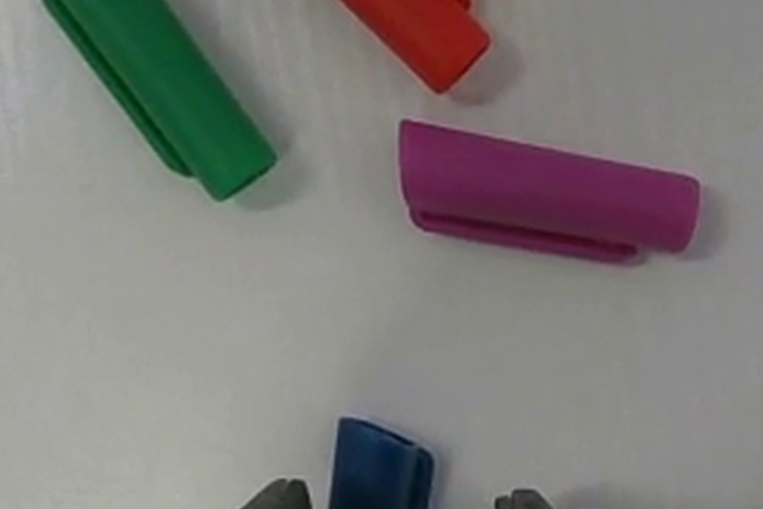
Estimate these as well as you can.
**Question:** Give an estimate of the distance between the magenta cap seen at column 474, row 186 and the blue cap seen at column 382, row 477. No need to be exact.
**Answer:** About 43 mm.

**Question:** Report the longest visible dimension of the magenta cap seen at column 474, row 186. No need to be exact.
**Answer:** About 40 mm.

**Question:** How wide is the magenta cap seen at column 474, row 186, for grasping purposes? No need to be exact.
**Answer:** About 14 mm.

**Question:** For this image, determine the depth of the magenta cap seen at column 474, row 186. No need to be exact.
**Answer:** About 147 mm.

